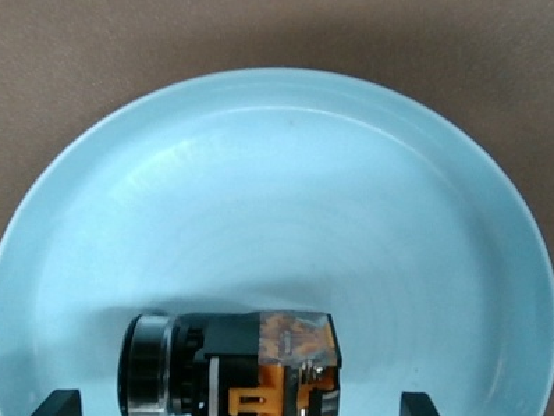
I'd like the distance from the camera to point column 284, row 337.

Approximately 6.6 inches.

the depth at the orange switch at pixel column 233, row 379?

It's about 6.2 inches away.

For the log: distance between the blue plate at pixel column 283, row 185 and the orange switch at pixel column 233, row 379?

I get 2.4 inches.

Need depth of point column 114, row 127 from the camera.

About 6.2 inches.

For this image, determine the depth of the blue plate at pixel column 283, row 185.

6.9 inches or so.

